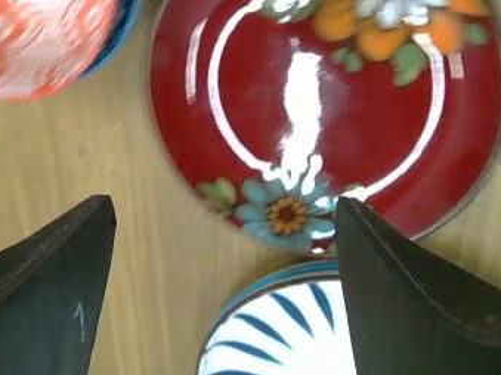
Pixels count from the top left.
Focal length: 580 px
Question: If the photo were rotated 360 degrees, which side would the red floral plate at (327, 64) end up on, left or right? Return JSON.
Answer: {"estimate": "right"}

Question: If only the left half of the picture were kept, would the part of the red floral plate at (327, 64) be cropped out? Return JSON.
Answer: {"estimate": "yes"}

